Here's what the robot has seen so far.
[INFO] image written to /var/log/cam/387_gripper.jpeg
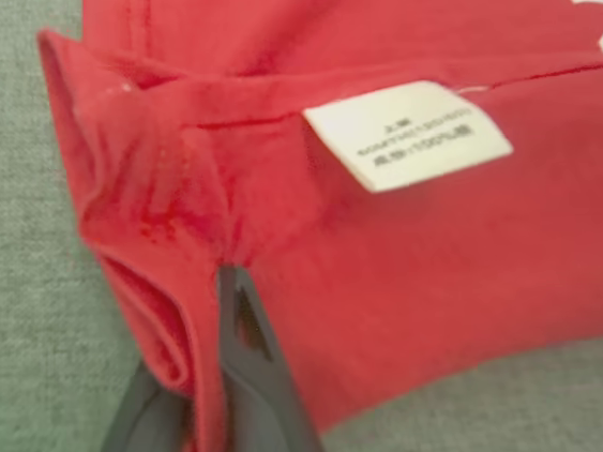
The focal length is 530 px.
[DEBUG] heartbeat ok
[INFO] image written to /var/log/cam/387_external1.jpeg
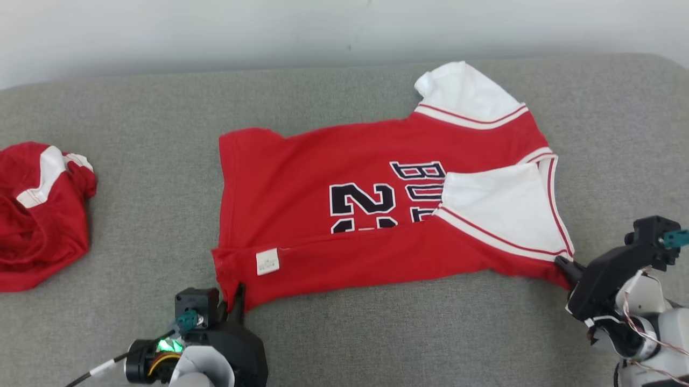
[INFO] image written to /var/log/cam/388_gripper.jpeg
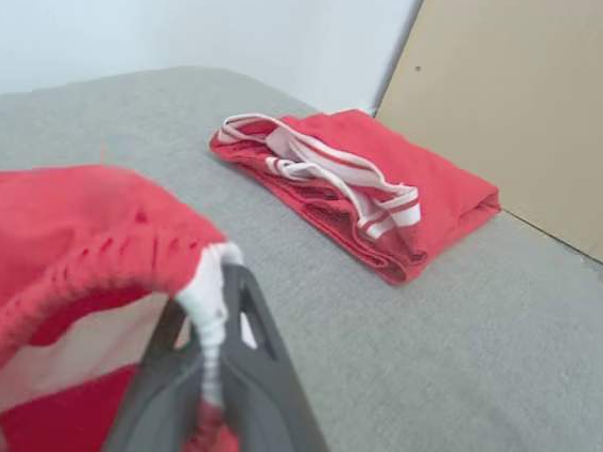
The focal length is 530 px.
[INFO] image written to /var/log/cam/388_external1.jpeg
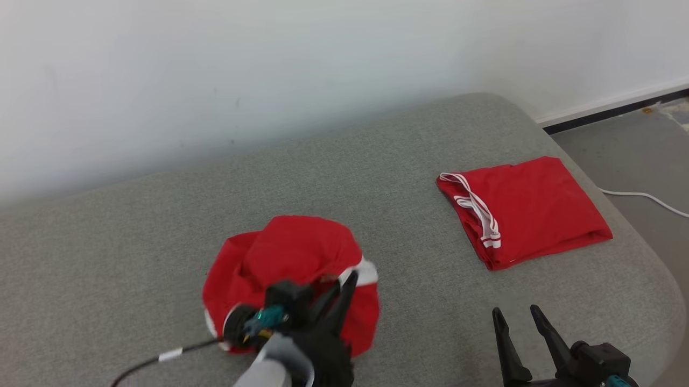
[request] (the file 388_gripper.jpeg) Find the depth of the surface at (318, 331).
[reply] 27.9 cm.
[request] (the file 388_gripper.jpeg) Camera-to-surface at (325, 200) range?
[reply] 35.1 cm.
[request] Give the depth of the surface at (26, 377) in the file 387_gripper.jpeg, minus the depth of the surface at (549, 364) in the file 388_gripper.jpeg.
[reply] -26.9 cm.
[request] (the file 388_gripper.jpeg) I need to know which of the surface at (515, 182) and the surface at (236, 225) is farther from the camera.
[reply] The surface at (515, 182).
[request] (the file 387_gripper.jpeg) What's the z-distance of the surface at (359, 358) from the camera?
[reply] 10.1 cm.
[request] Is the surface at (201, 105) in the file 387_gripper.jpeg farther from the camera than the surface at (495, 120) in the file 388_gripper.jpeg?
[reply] No.
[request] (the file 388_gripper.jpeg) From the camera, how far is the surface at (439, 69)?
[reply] 125.1 cm.
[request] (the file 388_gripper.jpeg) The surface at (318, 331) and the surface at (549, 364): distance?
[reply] 16.6 cm.
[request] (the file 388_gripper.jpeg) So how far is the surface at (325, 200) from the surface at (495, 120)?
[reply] 98.1 cm.
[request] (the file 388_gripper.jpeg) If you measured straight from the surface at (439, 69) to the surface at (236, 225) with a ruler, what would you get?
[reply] 104.6 cm.
